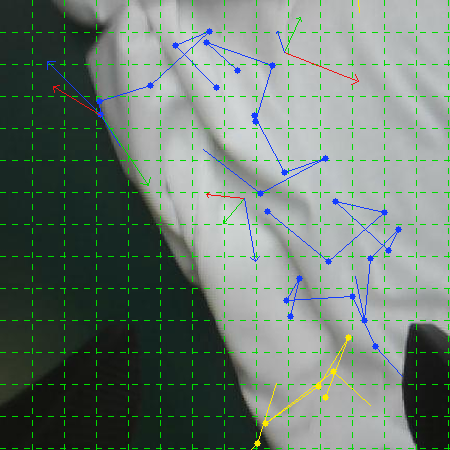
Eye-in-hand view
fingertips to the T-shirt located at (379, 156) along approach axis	0.192 m
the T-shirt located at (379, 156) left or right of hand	right
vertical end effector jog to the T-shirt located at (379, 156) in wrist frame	0.003 m up
